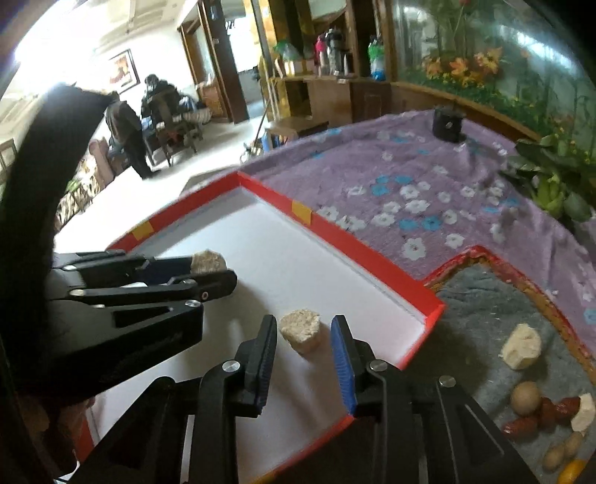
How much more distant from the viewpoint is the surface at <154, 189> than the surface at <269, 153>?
Depth difference is 1.780 metres.

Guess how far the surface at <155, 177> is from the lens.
Depth: 2.317 metres.

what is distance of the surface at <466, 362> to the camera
Its depth is about 0.112 metres.

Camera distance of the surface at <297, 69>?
The surface at <297, 69> sits about 1.328 metres away.

